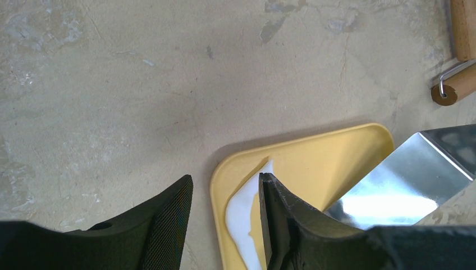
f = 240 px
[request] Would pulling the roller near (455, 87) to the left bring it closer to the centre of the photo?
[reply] yes
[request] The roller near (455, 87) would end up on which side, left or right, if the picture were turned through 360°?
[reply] right
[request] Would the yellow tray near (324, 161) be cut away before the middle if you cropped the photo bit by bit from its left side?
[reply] no
